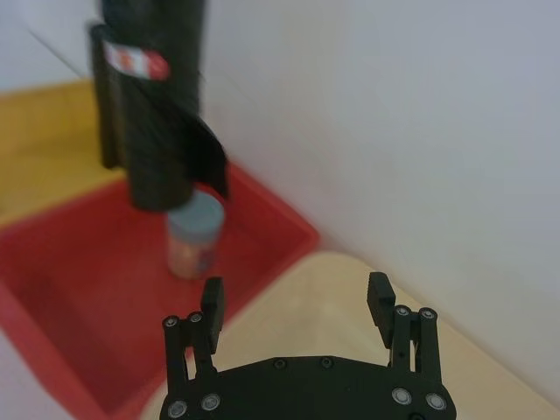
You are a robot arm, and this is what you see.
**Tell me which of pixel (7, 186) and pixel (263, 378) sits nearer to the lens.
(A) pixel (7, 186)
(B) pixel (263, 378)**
(B)

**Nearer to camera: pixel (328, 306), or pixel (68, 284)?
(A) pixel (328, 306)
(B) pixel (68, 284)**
(B)

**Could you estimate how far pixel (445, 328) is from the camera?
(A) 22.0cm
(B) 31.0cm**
(B)

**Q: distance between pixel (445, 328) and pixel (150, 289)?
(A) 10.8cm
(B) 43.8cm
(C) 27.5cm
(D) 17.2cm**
(C)

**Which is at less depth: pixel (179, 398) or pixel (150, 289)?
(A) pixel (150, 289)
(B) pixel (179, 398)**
(B)

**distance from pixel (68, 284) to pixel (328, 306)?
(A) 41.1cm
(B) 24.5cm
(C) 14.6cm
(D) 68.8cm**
(B)

